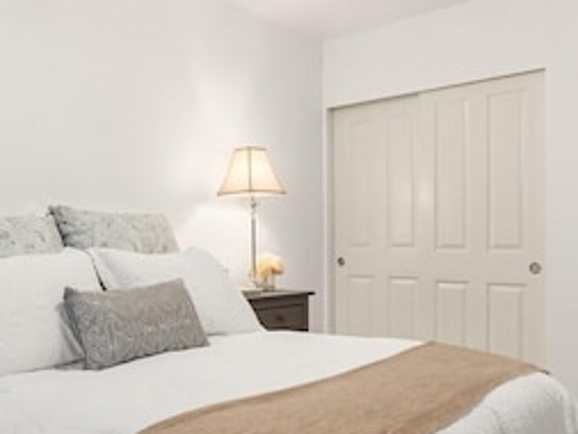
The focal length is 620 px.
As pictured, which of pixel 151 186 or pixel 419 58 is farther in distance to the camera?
pixel 419 58

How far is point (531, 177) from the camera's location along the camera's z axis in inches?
140

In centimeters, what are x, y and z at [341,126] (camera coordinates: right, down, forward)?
(36, -63, 440)

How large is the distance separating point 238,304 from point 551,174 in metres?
2.01

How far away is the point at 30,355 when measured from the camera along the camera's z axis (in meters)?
1.72

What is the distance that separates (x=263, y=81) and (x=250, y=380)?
2682 mm

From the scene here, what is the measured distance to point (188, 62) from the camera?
11.2 ft

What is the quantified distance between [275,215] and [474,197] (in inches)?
48.5

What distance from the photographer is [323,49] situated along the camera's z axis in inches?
174

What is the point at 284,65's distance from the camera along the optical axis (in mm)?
4096

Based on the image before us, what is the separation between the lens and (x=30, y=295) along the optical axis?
71.4 inches

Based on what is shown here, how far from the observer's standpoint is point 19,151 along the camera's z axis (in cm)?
262

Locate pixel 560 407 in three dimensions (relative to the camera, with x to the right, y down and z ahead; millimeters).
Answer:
(731, 518, 1663)

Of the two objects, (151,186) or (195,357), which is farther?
(151,186)

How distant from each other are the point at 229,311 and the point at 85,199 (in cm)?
99

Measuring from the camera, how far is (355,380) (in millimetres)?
1557

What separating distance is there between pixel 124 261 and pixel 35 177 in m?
0.76

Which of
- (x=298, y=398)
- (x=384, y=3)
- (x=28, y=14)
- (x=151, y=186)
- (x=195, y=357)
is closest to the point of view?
(x=298, y=398)

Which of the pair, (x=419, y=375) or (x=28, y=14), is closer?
(x=419, y=375)

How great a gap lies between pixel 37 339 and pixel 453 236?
271cm

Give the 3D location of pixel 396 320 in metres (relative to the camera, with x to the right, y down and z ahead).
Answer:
(0.70, 0.69, 4.05)

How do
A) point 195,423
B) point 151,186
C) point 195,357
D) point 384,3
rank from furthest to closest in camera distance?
point 384,3 → point 151,186 → point 195,357 → point 195,423

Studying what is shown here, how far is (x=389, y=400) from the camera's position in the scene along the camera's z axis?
1373 millimetres
